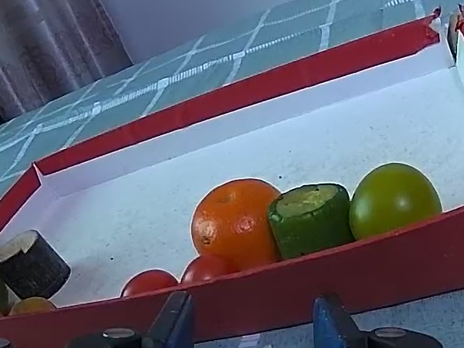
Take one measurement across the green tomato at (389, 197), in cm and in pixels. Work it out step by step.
Physical span ~ 3.1 cm
Endpoints: (349, 209), (433, 185)
Apparent span = sqrt((433 - 349)**2 + (209 - 185)**2) = 87 px
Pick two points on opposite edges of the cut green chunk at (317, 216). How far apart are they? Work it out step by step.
Physical span ~ 3.1 cm
Endpoints: (271, 229), (350, 207)
Apparent span = sqrt((350 - 271)**2 + (229 - 207)**2) = 82 px
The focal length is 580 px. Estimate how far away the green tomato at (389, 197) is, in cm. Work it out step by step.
Distance = focal length * physical span / apparent span = 580 * 3.1 / 87 = 20.7 cm
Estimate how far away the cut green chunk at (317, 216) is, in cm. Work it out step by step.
Distance = focal length * physical span / apparent span = 580 * 3.1 / 82 = 21.9 cm
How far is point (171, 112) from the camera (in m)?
0.385
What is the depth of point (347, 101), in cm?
34.7
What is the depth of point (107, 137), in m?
0.404
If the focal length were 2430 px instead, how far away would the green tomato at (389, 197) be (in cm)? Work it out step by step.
Distance = focal length * physical span / apparent span = 2430 * 3.1 / 87 = 86.6 cm
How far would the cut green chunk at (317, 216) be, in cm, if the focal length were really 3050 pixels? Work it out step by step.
Distance = focal length * physical span / apparent span = 3050 * 3.1 / 82 = 115.3 cm
